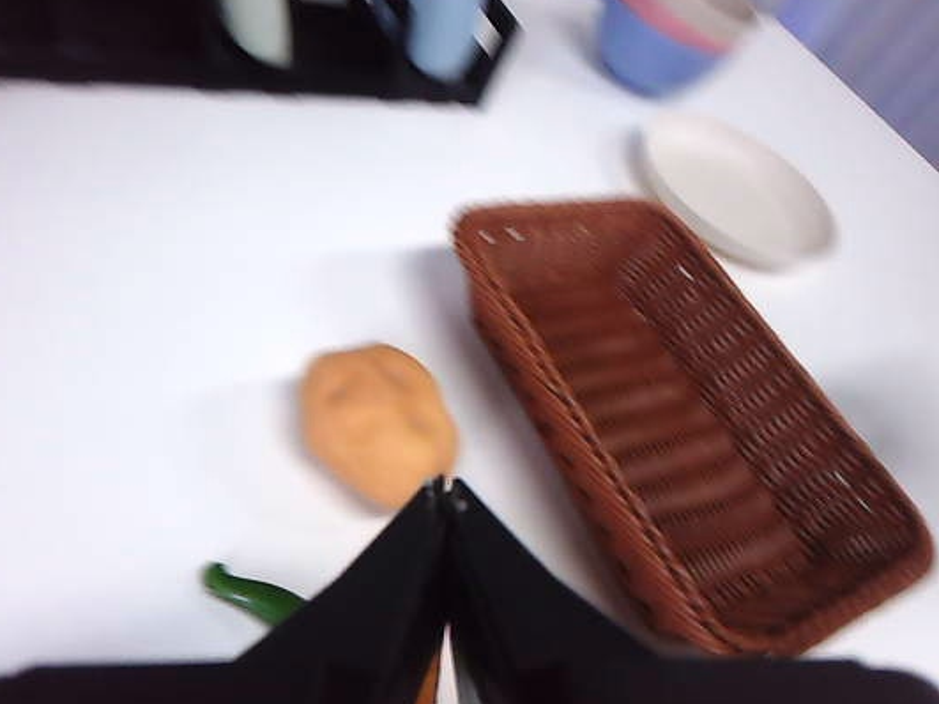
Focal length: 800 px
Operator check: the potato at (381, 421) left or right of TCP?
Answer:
Left
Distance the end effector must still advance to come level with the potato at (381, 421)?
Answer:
0.208 meters
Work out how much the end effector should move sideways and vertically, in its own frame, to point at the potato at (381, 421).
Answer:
0.029 meters to the left, 0.086 meters down
